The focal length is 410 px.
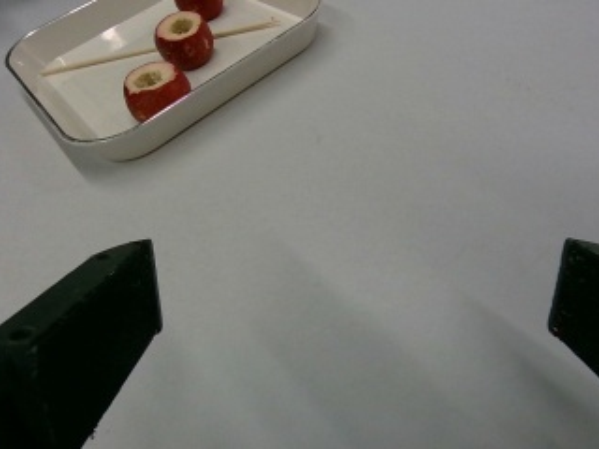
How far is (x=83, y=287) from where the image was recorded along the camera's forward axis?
0.069 metres

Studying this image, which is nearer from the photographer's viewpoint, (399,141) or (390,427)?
(390,427)

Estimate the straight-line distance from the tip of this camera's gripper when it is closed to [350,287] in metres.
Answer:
0.024

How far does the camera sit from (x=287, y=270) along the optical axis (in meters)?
0.139

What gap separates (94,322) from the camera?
0.222 feet

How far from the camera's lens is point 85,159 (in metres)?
0.200

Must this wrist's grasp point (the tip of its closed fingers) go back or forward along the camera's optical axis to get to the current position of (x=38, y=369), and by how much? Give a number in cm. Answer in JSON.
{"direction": "back", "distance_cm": 5.7}

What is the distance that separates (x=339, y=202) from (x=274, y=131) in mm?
53

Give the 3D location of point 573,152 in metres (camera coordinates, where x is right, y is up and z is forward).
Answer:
(0.100, 0.026, 0.144)

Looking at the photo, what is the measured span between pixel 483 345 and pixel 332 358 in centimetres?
4.3

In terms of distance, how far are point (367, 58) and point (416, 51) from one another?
24 millimetres

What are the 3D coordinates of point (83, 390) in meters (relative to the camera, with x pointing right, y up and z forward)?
(-0.033, -0.026, 0.064)

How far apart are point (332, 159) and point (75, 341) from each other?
0.122 m

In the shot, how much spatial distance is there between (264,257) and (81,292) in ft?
0.266

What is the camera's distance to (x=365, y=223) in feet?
0.473

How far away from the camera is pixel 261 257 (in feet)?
0.476

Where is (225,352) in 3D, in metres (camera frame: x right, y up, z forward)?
(-0.023, -0.040, 0.126)

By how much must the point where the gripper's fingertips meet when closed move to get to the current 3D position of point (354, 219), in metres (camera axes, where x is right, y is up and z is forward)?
(0.007, 0.008, 0.034)

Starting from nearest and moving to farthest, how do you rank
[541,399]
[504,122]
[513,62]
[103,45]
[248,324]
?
[541,399] < [248,324] < [504,122] < [513,62] < [103,45]

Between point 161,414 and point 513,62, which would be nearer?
point 161,414

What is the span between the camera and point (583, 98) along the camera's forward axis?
158mm

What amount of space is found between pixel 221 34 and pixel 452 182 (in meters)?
0.168

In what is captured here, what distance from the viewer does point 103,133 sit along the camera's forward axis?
206mm

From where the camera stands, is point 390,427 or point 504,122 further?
point 504,122

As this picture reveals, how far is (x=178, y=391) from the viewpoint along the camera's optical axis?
0.122m

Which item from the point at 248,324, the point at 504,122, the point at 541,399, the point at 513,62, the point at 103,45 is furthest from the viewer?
the point at 103,45

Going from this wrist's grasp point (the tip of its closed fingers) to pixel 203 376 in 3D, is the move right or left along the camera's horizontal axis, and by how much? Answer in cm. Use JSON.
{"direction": "left", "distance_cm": 4.2}
